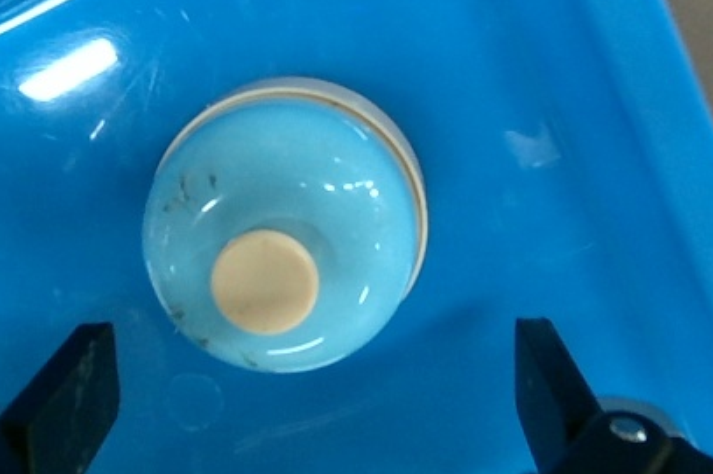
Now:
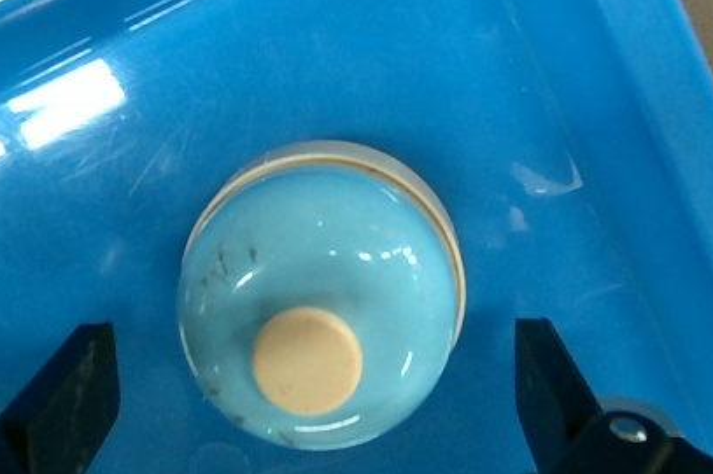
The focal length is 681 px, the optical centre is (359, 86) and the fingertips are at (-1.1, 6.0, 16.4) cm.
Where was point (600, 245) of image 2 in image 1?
[571, 201]
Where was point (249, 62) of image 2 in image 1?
out of view
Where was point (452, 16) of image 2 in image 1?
out of view
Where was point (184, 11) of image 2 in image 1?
out of view
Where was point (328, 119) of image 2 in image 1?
[297, 58]
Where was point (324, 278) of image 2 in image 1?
[284, 205]
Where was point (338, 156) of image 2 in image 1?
[303, 90]
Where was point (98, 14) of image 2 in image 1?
out of view
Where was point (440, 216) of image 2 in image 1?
[407, 155]
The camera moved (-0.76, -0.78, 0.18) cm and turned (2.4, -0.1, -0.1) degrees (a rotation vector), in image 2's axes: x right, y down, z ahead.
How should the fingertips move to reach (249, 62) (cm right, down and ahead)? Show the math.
In image 1: out of view, so can't triangulate
Depth: about 15.7 cm
Right of the camera = (x - centre x) * depth / focal length = (249 - 359) * 15.7 / 681 = -2.5 cm
Down from the camera = (y - centre y) * depth / focal length = (62 - 86) * 15.7 / 681 = -0.6 cm
From the fingertips = (right, down, depth) - fingertips = (-2.5, -0.6, 15.7) - (-1.1, 6.0, 16.4) = (-1.4, -6.6, -0.7) cm
Is that point where the fingertips would close? no
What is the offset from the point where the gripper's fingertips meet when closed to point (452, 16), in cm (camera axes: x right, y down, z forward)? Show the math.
In image 1: out of view, so can't triangulate
Depth: about 15.4 cm
Right of the camera = (x - centre x) * depth / focal length = (452 - 359) * 15.4 / 681 = 2.1 cm
Down from the camera = (y - centre y) * depth / focal length = (16 - 86) * 15.4 / 681 = -1.6 cm
From the fingertips = (right, down, depth) - fingertips = (2.1, -1.6, 15.4) - (-1.1, 6.0, 16.4) = (3.2, -7.6, -1.0) cm
Is that point where the fingertips would close? no
